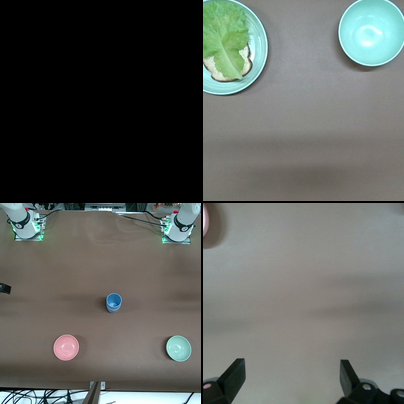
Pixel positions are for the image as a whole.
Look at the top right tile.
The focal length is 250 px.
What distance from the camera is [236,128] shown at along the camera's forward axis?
56.0 cm

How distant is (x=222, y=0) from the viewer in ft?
1.714

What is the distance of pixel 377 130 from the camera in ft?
1.842

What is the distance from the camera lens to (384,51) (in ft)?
1.732

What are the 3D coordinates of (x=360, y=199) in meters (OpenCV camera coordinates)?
(0.134, 0.232, 0.567)

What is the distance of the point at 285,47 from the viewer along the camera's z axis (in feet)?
1.817

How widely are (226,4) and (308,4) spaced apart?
0.171 m

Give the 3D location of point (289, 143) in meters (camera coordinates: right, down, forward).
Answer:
(-0.032, 0.097, 0.562)

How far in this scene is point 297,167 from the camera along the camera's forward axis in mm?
564

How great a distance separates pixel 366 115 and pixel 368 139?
0.180 feet

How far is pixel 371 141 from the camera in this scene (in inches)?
22.15

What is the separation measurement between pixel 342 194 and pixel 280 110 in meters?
0.244

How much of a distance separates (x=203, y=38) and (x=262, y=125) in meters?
0.223

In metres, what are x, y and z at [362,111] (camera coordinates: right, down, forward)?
(0.133, 0.025, 0.560)

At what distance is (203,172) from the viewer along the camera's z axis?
564 mm

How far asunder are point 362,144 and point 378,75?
0.159m

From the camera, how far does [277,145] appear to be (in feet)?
1.845

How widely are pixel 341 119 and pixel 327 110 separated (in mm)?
37
